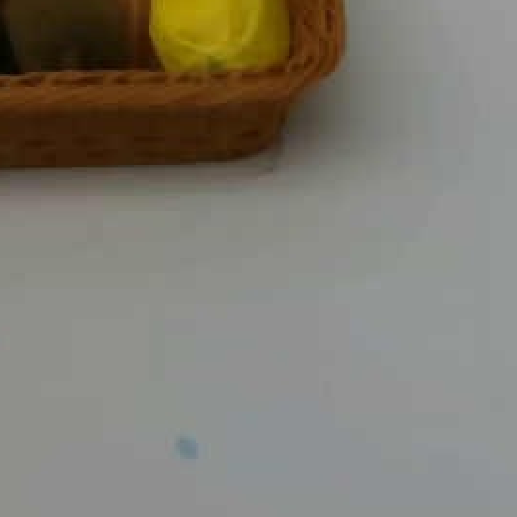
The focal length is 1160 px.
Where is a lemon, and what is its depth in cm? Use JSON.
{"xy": [219, 2], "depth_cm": 46.4}
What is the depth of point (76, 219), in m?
0.47
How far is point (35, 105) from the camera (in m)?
0.43
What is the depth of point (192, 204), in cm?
48.0
